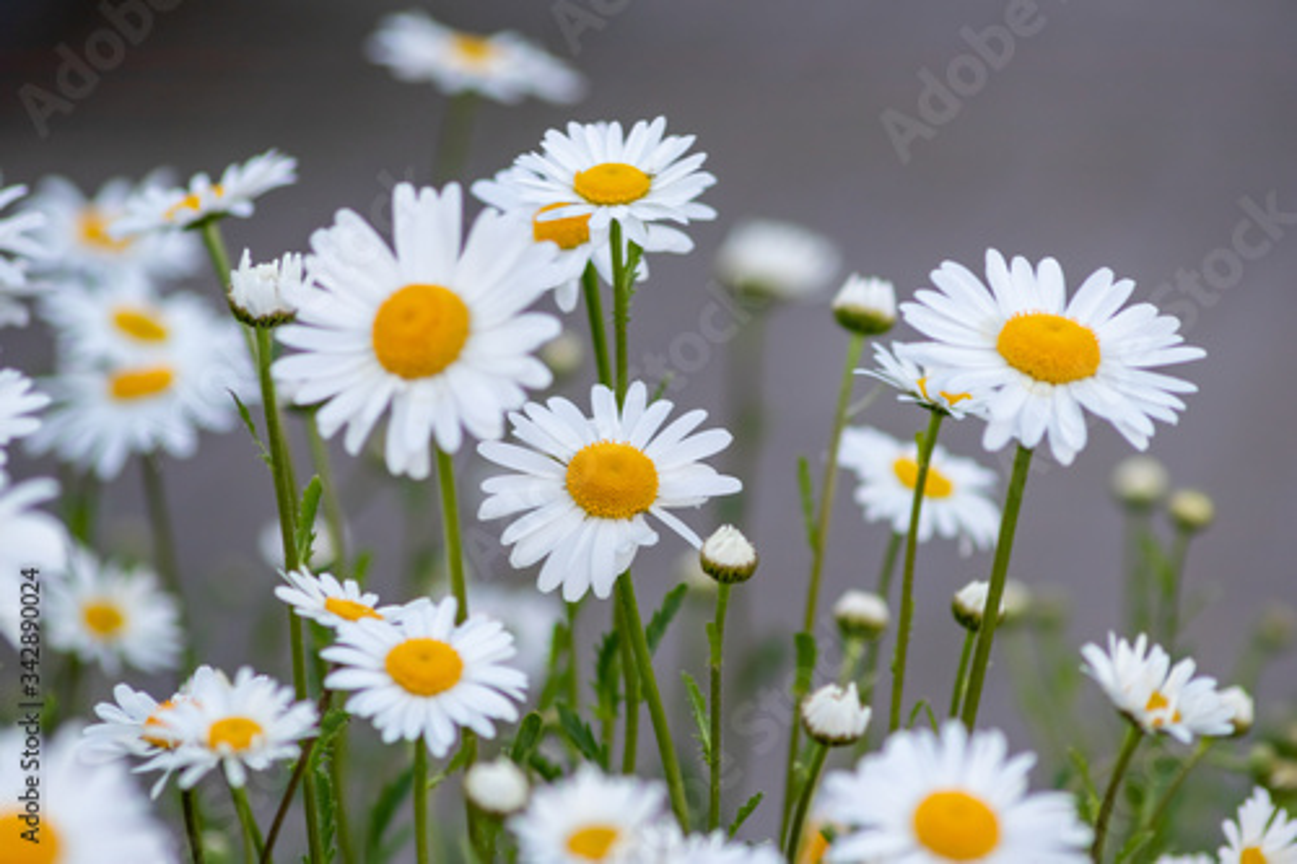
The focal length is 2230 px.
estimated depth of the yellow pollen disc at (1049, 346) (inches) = 13.3
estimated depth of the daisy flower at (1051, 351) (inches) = 13.3
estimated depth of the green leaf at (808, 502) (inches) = 15.2
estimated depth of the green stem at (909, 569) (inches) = 14.2
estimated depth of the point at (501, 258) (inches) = 12.6
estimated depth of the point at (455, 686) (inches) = 12.7
